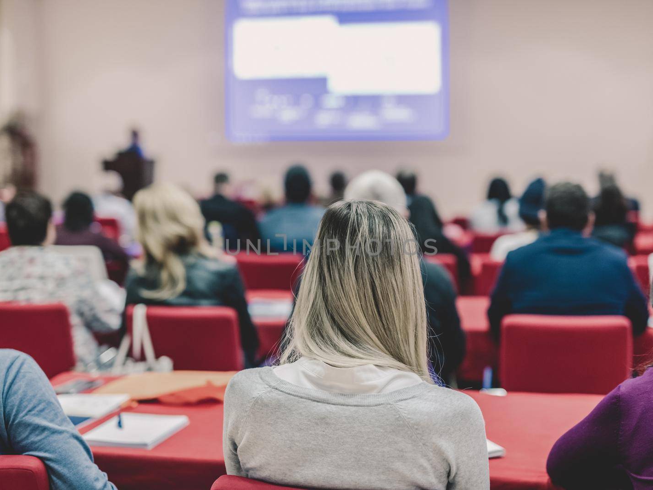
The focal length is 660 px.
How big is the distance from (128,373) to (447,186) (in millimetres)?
8815

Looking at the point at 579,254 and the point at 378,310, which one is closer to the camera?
the point at 378,310

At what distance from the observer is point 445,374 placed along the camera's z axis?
278cm

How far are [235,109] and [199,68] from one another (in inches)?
52.8

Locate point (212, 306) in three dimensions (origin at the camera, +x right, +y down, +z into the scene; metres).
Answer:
(-0.51, 0.27, 2.95)

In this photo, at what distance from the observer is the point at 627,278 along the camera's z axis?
2773mm

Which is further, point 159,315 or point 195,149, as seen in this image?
point 195,149

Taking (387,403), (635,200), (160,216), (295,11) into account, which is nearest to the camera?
(387,403)

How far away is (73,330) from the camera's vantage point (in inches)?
118

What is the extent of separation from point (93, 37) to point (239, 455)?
1164cm

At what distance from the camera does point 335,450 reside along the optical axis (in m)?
1.19

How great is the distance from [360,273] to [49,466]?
749 millimetres

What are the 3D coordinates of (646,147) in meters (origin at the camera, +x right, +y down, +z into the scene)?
(4.93, -1.50, 10.17)

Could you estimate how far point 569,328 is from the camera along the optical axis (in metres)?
2.19

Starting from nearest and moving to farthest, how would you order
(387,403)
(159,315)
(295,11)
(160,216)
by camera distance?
(387,403) → (159,315) → (160,216) → (295,11)

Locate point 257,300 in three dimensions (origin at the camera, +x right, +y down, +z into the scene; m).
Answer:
(-0.38, 0.30, 3.61)

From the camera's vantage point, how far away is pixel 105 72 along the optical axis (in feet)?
37.8

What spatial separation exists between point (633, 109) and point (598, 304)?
27.9 ft

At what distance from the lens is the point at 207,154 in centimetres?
1121

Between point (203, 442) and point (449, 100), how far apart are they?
362 inches

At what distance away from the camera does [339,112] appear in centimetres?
1019

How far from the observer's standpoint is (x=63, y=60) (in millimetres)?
11665

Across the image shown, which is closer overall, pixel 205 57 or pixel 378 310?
pixel 378 310
